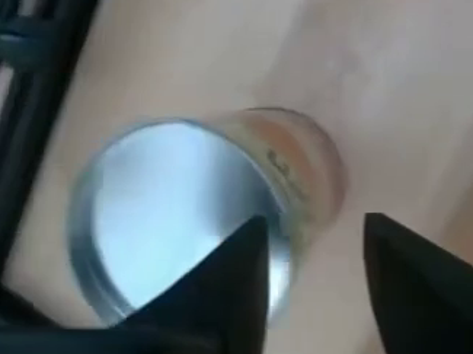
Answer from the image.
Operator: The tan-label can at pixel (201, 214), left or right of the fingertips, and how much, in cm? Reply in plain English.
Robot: 2.8 cm left to line up with the tan-label can at pixel (201, 214).
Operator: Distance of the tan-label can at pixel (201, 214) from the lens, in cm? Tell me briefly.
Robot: Somewhere near 12.4 cm.
